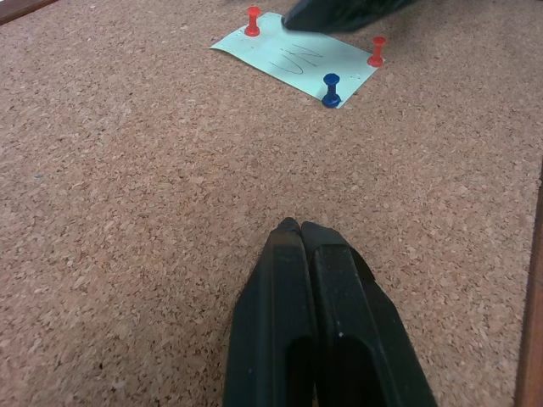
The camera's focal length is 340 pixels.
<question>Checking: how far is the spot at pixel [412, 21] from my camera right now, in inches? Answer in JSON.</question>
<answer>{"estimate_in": 7.9}</answer>
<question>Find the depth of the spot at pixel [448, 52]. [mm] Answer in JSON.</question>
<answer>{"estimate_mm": 181}</answer>
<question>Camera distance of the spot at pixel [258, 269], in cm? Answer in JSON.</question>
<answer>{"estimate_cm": 7.7}</answer>
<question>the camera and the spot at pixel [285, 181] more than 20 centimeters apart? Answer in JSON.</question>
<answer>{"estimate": false}</answer>
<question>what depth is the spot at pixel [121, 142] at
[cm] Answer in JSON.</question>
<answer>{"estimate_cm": 13.0}</answer>
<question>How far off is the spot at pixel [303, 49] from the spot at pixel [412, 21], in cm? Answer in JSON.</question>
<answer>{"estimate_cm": 8.0}</answer>
